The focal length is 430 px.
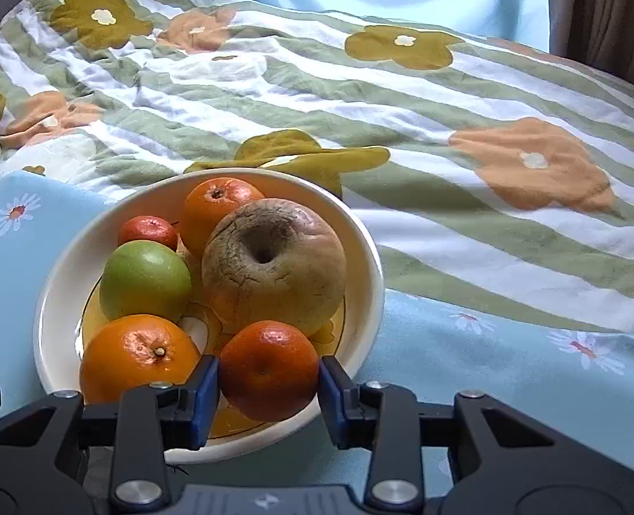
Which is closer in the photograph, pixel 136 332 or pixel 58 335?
pixel 136 332

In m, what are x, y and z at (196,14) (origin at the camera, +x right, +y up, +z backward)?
(-0.349, 0.746, -1.149)

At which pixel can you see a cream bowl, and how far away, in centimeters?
(55,301), 22.8 centimeters

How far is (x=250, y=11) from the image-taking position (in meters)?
1.07

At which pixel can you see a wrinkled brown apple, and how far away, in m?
(274, 265), 0.195 m

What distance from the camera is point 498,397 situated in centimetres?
21.2

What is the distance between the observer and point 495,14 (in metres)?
1.17

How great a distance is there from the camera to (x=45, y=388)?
180mm

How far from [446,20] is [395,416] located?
1467 mm

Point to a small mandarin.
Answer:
[147, 231]

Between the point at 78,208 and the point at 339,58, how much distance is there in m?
0.74

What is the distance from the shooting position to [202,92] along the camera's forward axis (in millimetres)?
841

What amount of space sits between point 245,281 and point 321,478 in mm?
101

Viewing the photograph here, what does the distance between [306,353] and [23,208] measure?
346 mm

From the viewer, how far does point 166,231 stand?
0.856 ft

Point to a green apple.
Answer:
[145, 280]

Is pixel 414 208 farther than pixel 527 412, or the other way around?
pixel 414 208

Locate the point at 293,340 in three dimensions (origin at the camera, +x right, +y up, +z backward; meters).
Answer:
(-0.007, -0.026, -0.133)

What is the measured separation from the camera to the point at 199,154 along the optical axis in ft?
2.30

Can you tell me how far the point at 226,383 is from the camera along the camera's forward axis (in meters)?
0.13

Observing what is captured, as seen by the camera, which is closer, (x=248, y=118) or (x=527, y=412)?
(x=527, y=412)
